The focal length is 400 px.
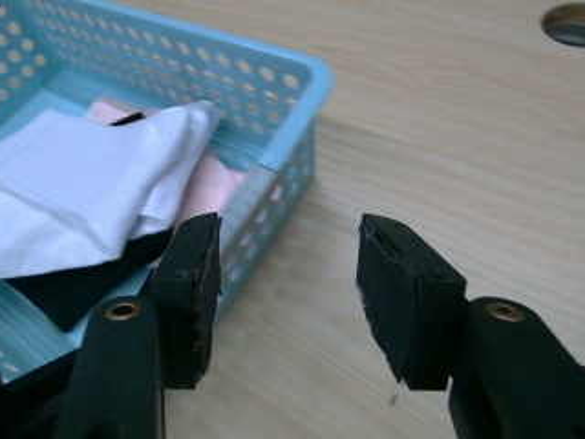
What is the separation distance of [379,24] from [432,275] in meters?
0.305

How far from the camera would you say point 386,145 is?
0.873 feet

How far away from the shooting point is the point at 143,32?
238 mm

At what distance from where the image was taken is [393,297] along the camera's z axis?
0.082 m

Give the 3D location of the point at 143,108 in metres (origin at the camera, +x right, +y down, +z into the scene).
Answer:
(-0.117, -0.086, 0.300)

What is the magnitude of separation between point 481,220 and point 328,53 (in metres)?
0.172

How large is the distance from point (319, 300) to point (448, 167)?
0.382 feet

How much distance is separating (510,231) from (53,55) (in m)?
0.373

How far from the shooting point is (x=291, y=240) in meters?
0.239

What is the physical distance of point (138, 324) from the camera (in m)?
0.063

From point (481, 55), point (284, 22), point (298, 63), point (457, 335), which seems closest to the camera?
point (457, 335)

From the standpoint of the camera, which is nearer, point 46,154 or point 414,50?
point 46,154

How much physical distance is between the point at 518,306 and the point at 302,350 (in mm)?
149

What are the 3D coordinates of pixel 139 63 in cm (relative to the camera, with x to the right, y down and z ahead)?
(-10.7, -11.0, 26.9)

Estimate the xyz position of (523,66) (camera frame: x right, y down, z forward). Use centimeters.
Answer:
(15.7, -10.5, 28.6)

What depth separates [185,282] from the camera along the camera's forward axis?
7.0 cm

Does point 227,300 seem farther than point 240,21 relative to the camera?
No

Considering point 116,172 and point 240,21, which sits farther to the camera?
point 240,21

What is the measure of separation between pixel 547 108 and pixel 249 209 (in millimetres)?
219

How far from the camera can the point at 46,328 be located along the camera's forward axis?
224 mm

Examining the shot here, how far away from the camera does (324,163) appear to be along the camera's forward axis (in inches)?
10.41

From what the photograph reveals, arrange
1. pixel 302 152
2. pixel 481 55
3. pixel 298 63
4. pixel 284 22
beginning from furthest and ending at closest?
pixel 284 22
pixel 481 55
pixel 302 152
pixel 298 63

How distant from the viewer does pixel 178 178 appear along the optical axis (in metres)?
0.229
